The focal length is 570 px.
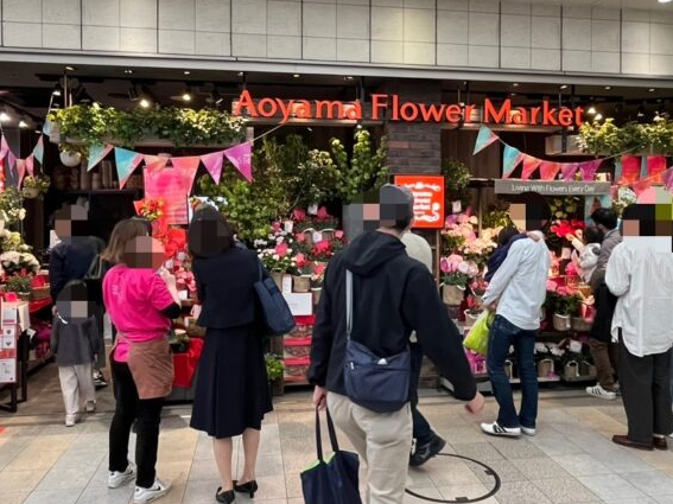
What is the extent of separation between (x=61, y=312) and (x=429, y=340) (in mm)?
3870

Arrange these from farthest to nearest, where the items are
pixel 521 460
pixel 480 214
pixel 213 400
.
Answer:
1. pixel 480 214
2. pixel 521 460
3. pixel 213 400

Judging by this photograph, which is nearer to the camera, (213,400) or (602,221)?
(213,400)

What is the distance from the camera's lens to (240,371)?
3487 millimetres

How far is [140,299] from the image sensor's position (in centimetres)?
351

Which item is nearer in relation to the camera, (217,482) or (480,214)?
(217,482)

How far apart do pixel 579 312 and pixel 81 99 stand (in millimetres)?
6402

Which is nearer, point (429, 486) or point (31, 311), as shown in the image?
point (429, 486)

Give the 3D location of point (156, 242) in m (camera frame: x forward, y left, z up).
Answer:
(3.51, 1.11, 0.06)

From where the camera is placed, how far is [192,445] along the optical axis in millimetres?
4604

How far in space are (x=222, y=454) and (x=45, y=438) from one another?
84.1 inches

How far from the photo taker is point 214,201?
18.7ft

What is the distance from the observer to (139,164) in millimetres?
5695

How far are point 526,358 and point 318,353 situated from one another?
248cm

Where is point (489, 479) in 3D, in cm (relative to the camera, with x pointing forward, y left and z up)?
(399, -106, -157)

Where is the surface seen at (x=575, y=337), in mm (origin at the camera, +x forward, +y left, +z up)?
(6053, -2532, -902)

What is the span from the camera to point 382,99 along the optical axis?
5.75 metres

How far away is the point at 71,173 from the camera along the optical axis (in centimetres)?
773

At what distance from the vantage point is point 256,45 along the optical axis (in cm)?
544

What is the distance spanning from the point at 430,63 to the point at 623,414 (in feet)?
12.6

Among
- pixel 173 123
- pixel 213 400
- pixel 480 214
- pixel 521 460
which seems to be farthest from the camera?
pixel 480 214

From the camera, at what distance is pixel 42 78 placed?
676 cm

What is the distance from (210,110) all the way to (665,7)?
4.90 meters
